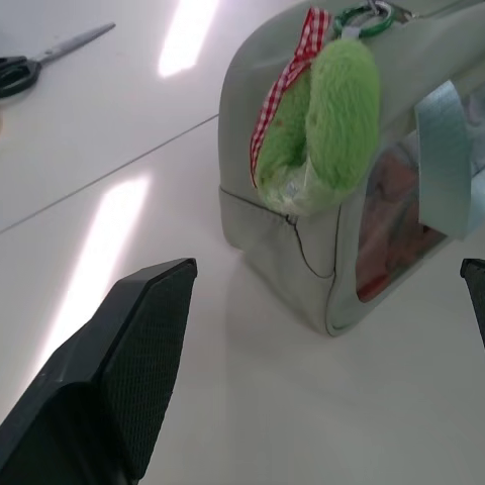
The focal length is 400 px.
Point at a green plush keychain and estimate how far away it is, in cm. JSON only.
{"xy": [315, 140], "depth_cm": 11.5}
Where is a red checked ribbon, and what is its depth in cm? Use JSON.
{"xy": [317, 22], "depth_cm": 13.4}
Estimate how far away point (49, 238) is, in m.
0.272
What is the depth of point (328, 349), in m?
0.226
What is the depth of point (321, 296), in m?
0.197
